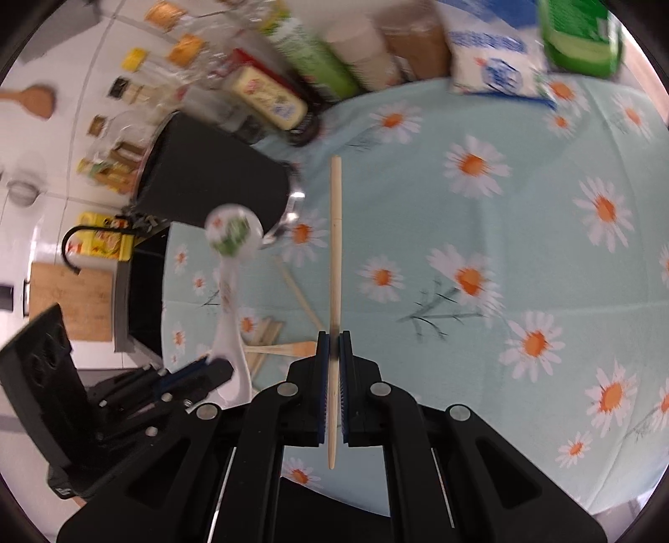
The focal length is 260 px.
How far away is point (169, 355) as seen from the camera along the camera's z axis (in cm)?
43.9

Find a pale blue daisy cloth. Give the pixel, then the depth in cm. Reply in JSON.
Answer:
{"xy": [502, 209], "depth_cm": 16.8}

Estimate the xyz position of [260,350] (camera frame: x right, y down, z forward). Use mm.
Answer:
(-85, 87, 289)

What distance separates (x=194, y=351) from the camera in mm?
380

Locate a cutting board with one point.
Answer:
(70,300)

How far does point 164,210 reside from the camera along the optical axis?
0.191 metres

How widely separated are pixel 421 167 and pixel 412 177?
0.041 ft

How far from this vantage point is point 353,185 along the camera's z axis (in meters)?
0.246

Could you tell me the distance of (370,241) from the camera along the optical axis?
23.1 centimetres

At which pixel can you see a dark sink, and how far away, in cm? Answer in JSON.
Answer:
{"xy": [142, 293], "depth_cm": 73.6}

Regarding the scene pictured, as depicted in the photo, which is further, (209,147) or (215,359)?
(209,147)

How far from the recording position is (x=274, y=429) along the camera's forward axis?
6.1 centimetres

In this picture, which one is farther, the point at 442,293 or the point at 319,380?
the point at 442,293

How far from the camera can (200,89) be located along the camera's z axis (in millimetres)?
219

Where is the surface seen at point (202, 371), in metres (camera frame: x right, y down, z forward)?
(-0.083, 0.060, 0.143)

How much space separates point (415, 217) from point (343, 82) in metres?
0.184

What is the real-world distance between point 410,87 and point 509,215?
6.81 inches

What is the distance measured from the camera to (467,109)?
7.22 inches

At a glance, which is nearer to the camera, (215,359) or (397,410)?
(397,410)

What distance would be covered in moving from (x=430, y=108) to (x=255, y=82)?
17.6 centimetres

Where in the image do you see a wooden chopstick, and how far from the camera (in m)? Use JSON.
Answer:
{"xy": [335, 234], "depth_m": 0.121}
